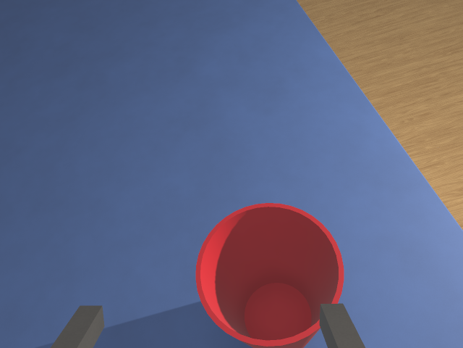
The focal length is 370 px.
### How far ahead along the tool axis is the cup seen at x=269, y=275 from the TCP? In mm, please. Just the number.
150

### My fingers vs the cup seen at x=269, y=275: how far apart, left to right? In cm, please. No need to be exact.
right by 4

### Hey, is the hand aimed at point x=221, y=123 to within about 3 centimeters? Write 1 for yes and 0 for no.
0

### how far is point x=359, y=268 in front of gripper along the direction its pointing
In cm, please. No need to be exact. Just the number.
16

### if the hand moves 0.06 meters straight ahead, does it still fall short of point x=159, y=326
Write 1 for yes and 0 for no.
1

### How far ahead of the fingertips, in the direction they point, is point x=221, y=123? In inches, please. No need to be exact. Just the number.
13

